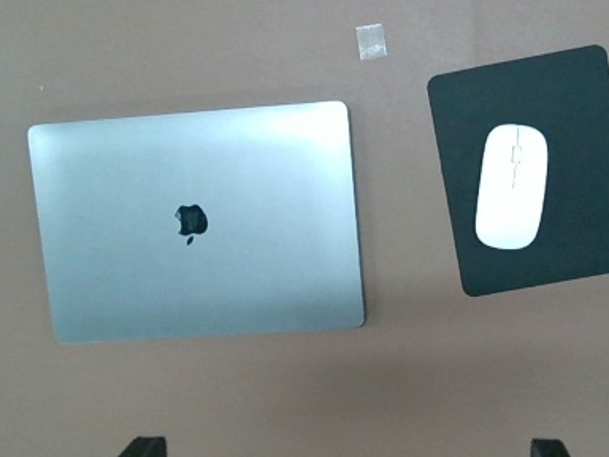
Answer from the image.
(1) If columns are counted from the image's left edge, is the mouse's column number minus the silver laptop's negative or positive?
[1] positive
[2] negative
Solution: 1
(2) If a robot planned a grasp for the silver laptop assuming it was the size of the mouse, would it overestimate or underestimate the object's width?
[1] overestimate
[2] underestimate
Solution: 2
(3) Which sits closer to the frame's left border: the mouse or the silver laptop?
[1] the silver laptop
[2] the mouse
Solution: 1
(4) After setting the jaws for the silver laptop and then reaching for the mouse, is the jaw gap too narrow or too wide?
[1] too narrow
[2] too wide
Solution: 2
